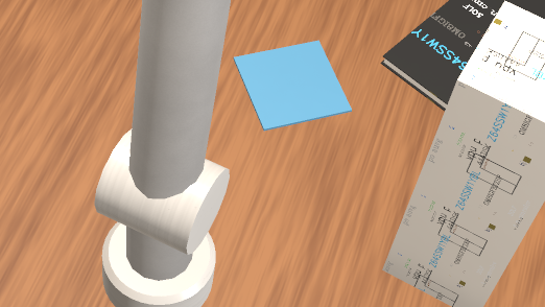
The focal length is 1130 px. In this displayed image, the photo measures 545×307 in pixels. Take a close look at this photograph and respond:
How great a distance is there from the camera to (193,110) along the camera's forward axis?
1.895 feet

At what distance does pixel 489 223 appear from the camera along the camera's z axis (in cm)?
67.3

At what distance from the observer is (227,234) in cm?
77.0

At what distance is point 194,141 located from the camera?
600mm

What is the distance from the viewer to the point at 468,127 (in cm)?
62.2

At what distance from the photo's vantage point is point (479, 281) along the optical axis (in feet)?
2.360

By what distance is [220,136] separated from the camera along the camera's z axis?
2.682ft

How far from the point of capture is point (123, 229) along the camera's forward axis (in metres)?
0.723

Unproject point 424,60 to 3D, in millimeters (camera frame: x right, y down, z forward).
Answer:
(117, -72, 870)

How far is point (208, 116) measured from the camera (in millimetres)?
595
